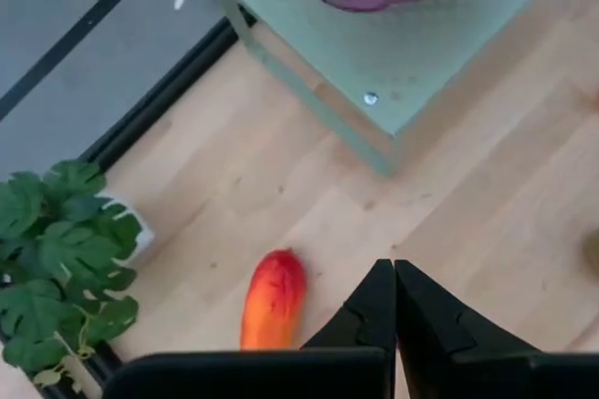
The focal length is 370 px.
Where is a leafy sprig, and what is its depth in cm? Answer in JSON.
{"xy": [52, 262], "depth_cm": 29.1}
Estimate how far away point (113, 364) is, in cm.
38.9
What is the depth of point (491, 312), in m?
0.375
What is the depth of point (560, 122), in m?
0.388
